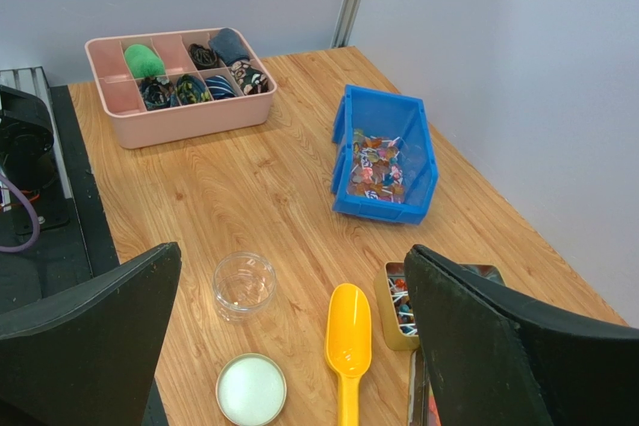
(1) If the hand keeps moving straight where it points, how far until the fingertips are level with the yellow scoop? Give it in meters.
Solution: ~0.119 m
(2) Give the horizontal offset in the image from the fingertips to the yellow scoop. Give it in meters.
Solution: right by 0.074 m
